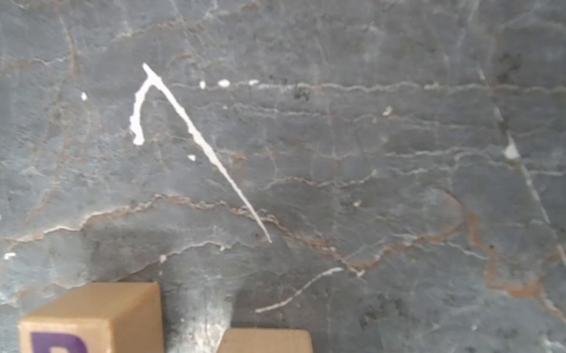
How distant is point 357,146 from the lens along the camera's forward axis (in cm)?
10.0

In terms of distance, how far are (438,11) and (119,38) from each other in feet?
0.325

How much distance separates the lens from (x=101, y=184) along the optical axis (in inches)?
4.27

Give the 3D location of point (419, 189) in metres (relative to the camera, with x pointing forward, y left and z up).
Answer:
(0.099, -0.041, -0.004)

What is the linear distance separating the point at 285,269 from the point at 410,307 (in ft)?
0.135

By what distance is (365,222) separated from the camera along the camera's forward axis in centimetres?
10.0

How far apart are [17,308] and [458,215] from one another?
0.159 meters

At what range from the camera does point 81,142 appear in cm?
10.9

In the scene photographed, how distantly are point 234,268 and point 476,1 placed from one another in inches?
4.07

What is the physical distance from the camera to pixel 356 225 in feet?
0.331

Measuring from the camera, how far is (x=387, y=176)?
0.327ft

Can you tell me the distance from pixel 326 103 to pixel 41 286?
120mm

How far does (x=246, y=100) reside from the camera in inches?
4.05

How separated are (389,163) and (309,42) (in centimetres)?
4.2

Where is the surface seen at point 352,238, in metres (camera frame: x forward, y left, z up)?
(0.101, -0.022, -0.019)

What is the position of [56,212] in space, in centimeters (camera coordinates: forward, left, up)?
(11.0, 8.2, -1.2)

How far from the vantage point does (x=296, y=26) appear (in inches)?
3.97

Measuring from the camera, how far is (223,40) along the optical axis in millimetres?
103
